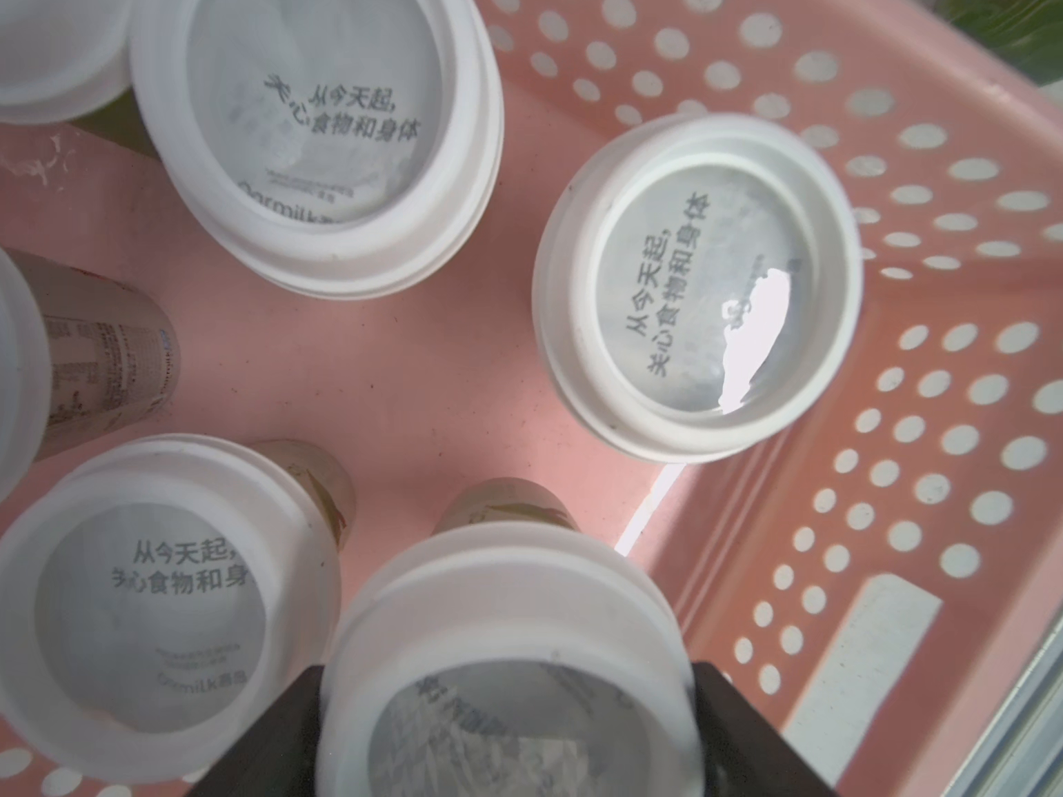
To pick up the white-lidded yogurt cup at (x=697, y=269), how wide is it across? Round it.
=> 7 centimetres
